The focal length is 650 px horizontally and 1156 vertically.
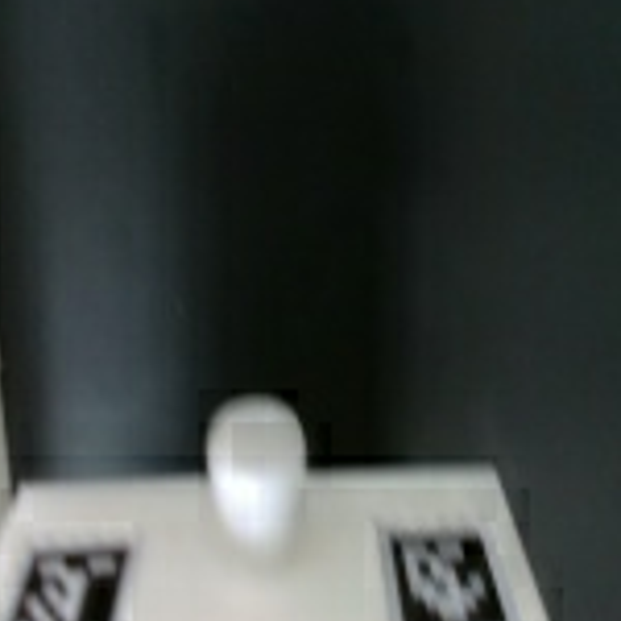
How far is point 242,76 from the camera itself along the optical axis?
0.183 meters

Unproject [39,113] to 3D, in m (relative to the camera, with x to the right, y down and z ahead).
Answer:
(-0.074, -0.030, 0.184)

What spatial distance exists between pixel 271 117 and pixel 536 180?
0.255 ft

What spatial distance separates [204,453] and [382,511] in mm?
79

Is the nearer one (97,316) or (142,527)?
(142,527)

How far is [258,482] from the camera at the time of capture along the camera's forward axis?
0.123m

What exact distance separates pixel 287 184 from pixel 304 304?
0.070 feet

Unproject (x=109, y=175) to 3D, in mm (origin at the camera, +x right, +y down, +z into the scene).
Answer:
(-56, -21, 188)

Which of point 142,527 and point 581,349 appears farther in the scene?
point 581,349

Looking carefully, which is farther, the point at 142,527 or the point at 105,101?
the point at 105,101

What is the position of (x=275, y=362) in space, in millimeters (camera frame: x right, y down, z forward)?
(-11, 9, 200)

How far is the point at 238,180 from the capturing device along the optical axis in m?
0.189

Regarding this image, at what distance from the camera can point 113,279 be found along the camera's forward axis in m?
0.194

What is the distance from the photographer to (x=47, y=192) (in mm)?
189

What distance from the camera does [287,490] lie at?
0.414ft

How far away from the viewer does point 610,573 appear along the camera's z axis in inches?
8.56

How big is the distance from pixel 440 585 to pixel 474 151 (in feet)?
0.277

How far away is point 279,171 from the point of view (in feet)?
0.618

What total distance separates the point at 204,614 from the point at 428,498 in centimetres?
5.2

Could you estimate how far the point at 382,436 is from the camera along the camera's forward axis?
206mm

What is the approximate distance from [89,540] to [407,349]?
10.0 centimetres
